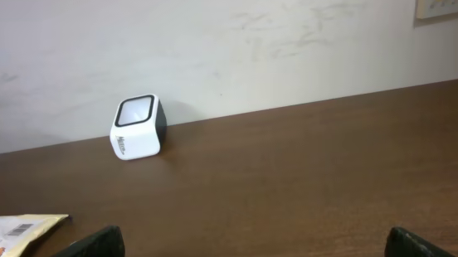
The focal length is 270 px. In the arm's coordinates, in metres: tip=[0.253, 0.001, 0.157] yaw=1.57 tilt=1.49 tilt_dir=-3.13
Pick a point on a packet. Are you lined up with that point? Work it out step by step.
Packet: pixel (15, 230)
Going straight down, the gripper lands: below the image
Error right in the image ~ -0.333 m
Error up in the image ~ 0.176 m
Image right, in the arm's axes = (cos(yaw), sin(yaw)) = (cos(1.57), sin(1.57)) = (0.001, 1.000)
Image up, in the arm's axes = (-sin(yaw), cos(yaw)) = (-1.000, 0.001)
Move = error right * image right + error up * image up = -0.333 * (0.001, 1.000) + 0.176 * (-1.000, 0.001) = (-0.176, -0.333) m
Target = tip + move = (0.253, 0.001) + (-0.176, -0.333) = (0.077, -0.332) m
Distance to move = sqrt((-0.176)**2 + (-0.333)**2) = 0.377 m
Lined up (within 0.02 m)? 0.377 >= 0.02, so no
